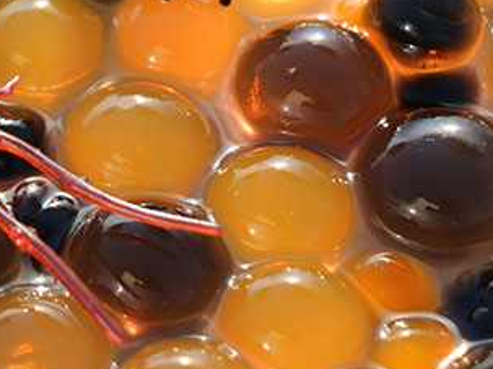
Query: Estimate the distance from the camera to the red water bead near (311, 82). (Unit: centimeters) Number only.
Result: 20
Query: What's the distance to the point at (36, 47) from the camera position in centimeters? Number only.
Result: 21
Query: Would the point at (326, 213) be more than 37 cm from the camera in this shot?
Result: no
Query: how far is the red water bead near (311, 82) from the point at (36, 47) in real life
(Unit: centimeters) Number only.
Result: 3
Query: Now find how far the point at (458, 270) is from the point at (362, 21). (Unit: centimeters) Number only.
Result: 3
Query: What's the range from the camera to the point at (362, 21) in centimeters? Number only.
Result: 21
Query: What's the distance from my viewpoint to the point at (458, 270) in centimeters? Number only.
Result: 20
